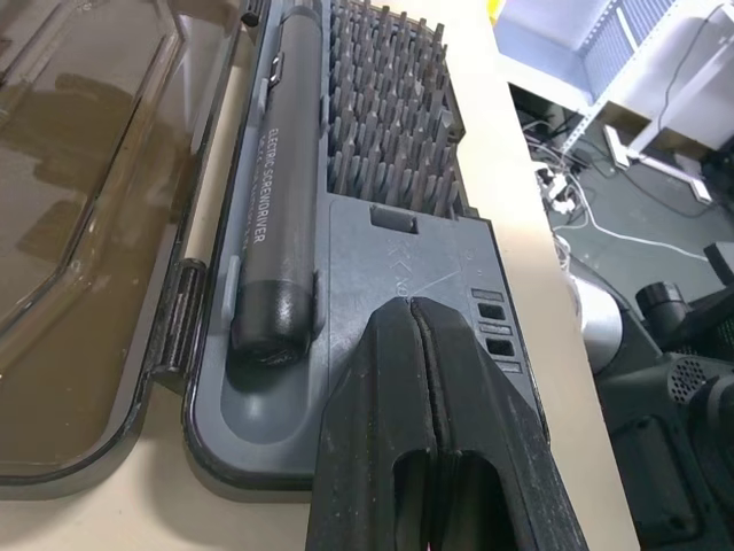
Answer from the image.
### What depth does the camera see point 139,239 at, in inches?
4.5 inches.

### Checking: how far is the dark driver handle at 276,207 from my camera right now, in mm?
107 millimeters.

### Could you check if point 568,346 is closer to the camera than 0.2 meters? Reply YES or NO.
YES.

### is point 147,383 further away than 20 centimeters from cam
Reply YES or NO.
NO.

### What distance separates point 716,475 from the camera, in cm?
21.5 centimeters.

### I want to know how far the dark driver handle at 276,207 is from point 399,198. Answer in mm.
47 millimeters.

